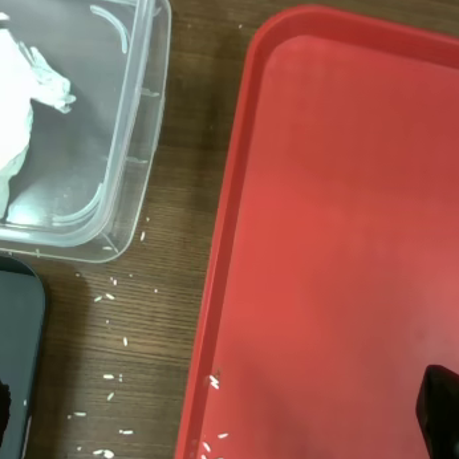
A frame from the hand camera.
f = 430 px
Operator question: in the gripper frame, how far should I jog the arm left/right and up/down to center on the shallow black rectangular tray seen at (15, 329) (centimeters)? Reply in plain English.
Aligning the claw with the shallow black rectangular tray seen at (15, 329) in the gripper frame takes 12.0 cm to the left and 9.4 cm down.
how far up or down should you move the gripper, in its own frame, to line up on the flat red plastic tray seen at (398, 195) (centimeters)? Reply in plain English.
For the arm to point straight at the flat red plastic tray seen at (398, 195), its up/down shift in the gripper's frame is 3.3 cm down.
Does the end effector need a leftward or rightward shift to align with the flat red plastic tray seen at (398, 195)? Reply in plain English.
Aligning the TCP with the flat red plastic tray seen at (398, 195) requires a shift to the right.
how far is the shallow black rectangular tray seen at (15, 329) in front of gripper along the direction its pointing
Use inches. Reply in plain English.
Ignoring sideways offset, the shallow black rectangular tray seen at (15, 329) is ahead of the fingertips along the approach axis by 5.5 in.
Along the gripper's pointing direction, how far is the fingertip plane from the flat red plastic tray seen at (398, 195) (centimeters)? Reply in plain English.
Along where the gripper points, the separation between its tips and the flat red plastic tray seen at (398, 195) is 20.9 cm.
